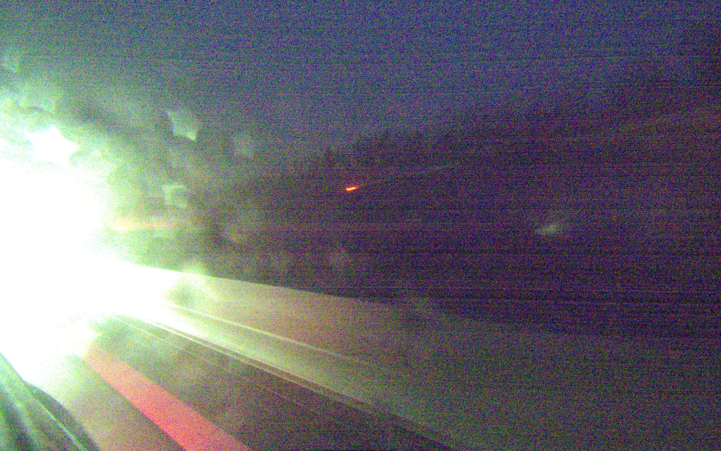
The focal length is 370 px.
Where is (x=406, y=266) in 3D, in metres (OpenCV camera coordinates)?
(0.57, 0.45, 4.10)

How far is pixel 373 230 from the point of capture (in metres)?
5.36

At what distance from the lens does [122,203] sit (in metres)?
45.9

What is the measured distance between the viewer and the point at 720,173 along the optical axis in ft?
65.6

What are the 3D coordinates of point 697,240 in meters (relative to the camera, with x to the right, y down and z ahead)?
(2.79, 0.13, 3.05)

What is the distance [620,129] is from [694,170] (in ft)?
21.5

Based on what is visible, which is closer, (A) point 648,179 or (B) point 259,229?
(A) point 648,179

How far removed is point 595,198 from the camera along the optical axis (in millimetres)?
22324

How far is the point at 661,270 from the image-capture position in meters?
2.84

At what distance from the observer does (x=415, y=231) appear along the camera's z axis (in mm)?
4876

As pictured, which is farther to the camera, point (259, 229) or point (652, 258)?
point (259, 229)

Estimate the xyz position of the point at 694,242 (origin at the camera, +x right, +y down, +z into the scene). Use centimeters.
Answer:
(276, 14, 305)

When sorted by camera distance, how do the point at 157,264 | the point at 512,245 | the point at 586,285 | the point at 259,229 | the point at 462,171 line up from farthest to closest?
the point at 259,229 → the point at 462,171 → the point at 157,264 → the point at 512,245 → the point at 586,285

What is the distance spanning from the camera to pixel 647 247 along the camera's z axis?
10.3 feet

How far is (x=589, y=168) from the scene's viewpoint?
25.1 meters

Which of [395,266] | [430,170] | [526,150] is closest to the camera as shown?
[395,266]

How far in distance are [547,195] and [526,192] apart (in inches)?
59.2

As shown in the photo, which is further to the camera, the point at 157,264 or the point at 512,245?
the point at 157,264

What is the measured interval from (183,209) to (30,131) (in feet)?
146

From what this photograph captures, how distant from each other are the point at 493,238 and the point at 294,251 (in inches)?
113

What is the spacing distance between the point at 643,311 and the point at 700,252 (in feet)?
3.22

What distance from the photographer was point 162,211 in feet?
132

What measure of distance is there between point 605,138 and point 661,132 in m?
3.55
